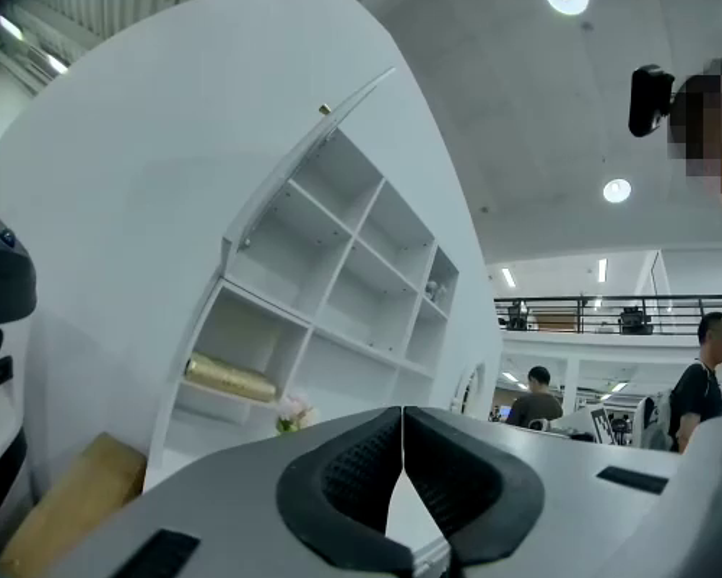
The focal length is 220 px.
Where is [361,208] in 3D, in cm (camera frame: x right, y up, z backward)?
(-0.2, 31.5, -84.1)

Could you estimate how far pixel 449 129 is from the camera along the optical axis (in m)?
3.882

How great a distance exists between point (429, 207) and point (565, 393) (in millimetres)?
4066

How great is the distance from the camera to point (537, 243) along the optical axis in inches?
178.44

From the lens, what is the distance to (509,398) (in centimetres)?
526.6

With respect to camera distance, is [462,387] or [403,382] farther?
[462,387]

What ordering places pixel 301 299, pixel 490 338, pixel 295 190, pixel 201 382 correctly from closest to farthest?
pixel 201 382 → pixel 295 190 → pixel 301 299 → pixel 490 338

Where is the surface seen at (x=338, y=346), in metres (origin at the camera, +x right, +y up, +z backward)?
(-0.106, -0.260, -0.985)

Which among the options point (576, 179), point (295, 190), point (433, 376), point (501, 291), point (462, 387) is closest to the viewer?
point (295, 190)

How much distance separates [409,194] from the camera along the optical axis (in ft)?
4.409

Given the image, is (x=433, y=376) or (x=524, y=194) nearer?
(x=433, y=376)

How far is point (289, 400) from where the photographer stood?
22.45 inches

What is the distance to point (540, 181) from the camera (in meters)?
3.601

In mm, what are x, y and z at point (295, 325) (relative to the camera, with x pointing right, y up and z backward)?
(-219, -120, -717)

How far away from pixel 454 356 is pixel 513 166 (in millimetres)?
4680

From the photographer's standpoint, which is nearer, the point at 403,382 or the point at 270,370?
the point at 270,370

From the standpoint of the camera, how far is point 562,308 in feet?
11.557

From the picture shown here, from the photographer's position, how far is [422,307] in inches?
41.99

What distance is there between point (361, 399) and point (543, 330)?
15.673 feet

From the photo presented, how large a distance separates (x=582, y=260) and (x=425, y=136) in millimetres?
5826

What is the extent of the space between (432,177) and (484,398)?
2.239 m

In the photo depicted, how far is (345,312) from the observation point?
1.007 meters

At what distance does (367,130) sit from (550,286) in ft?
22.452
